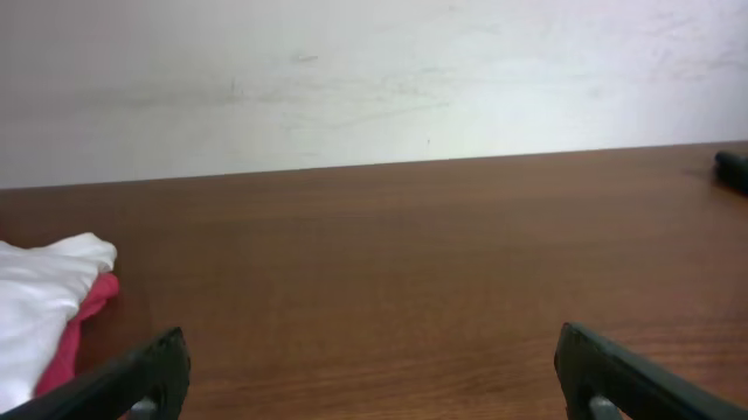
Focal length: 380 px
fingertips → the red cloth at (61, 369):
30.3cm
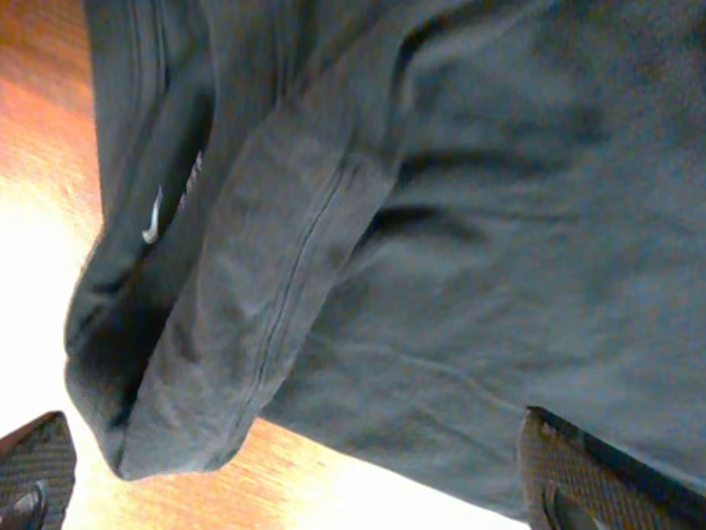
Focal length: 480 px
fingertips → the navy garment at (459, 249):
9.9cm
